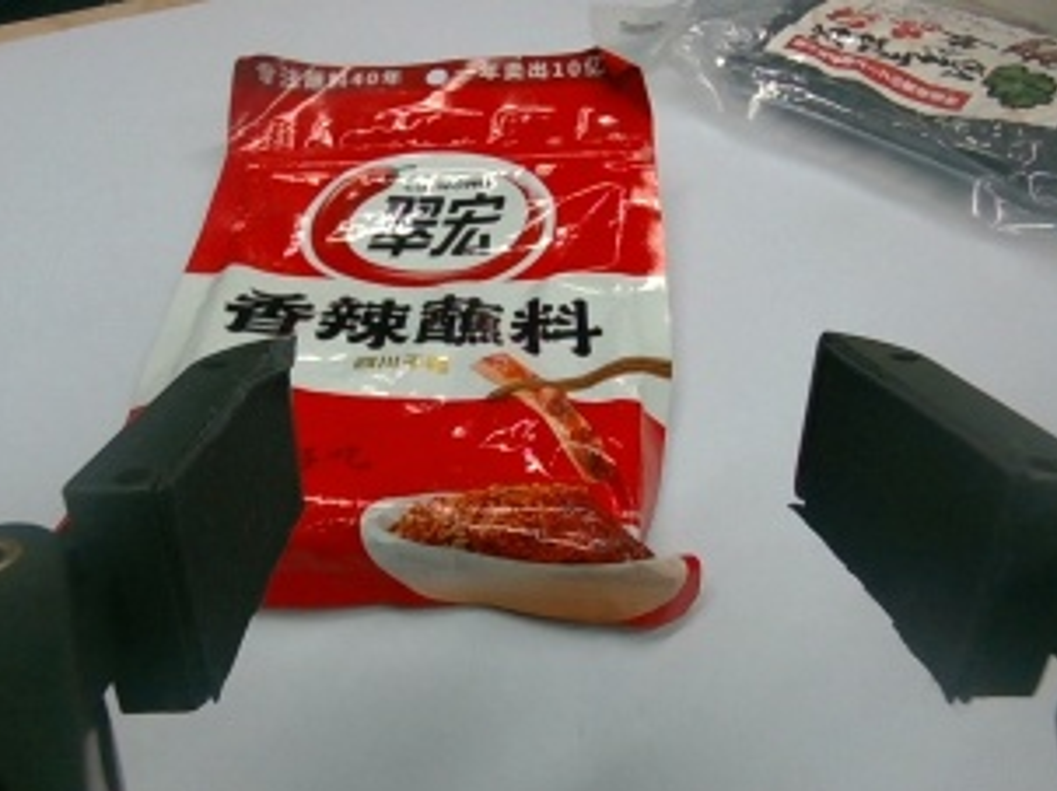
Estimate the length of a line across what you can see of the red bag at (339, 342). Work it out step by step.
Real span ≈ 15.1 cm
Endpoints: (154, 347), (665, 336)
Span in the image = √((665 − 154)² + (347 − 336)²) = 511 px
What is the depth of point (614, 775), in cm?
15.2
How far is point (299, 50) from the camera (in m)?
0.367
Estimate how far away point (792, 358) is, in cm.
23.3
